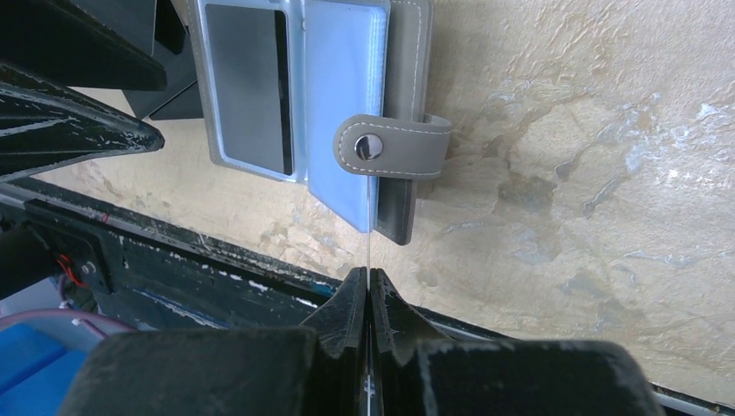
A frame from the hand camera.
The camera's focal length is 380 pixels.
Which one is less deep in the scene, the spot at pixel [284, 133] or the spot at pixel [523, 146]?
Should be the spot at pixel [523, 146].
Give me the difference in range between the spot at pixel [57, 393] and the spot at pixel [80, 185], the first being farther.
13 centimetres more distance.
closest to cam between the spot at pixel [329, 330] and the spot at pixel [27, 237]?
The spot at pixel [329, 330] is closer.
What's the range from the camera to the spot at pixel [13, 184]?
Roughly 42 centimetres.
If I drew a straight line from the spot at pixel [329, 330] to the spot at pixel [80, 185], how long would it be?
About 39 centimetres.
